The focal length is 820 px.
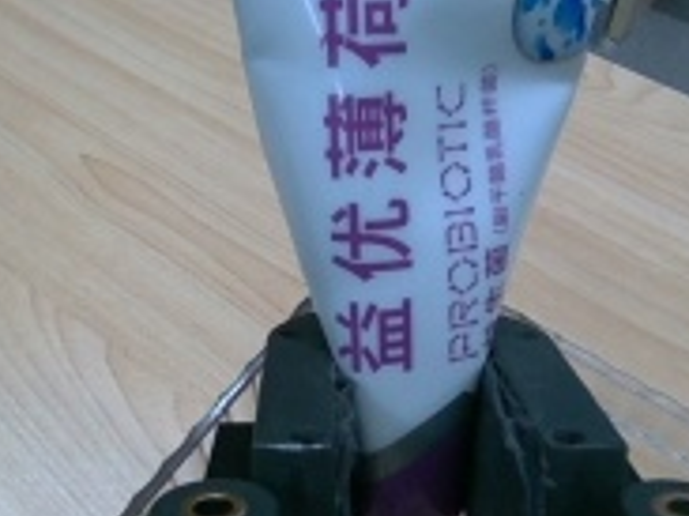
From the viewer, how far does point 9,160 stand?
1.013ft

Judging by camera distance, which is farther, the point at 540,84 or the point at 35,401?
the point at 35,401

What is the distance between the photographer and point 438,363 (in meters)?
0.088

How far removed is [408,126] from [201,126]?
10.02 inches

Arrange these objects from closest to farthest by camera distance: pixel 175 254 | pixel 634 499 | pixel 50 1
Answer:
1. pixel 634 499
2. pixel 175 254
3. pixel 50 1

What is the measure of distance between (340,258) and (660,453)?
18.9 centimetres

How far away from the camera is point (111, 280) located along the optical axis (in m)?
0.272

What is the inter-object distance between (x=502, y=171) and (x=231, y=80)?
0.898 feet

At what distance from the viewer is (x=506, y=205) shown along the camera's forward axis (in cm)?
8.6

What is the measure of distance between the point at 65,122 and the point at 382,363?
0.269 m

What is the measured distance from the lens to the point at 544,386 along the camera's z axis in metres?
0.085

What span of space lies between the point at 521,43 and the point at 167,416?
185mm

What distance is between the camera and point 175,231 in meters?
0.288

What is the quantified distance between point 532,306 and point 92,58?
0.210m

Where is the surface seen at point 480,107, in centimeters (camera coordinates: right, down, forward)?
(1.3, -1.5, 8.2)

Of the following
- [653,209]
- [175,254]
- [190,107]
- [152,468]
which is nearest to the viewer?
[152,468]

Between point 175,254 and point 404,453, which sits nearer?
point 404,453

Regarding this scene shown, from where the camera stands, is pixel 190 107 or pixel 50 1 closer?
pixel 190 107

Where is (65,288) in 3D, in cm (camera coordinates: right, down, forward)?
(-9.2, 1.0, 26.9)

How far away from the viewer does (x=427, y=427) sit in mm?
90

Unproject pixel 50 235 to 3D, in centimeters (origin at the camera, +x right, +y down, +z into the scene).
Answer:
(-10.2, -0.8, 28.4)

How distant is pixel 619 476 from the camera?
0.245 feet

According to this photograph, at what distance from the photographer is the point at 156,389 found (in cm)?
24.5
